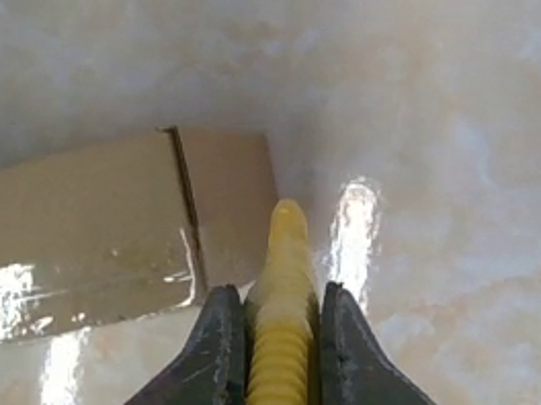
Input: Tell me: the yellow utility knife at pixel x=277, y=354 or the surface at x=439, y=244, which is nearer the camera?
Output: the yellow utility knife at pixel x=277, y=354
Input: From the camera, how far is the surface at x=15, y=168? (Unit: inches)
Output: 9.3 inches
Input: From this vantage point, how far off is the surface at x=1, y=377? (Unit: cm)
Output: 34.6 centimetres
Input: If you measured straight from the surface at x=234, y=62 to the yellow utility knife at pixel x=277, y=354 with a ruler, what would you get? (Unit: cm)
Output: 21.4 centimetres
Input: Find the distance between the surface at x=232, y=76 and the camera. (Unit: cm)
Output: 31.4 centimetres
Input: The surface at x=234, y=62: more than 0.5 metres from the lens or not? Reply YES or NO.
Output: NO
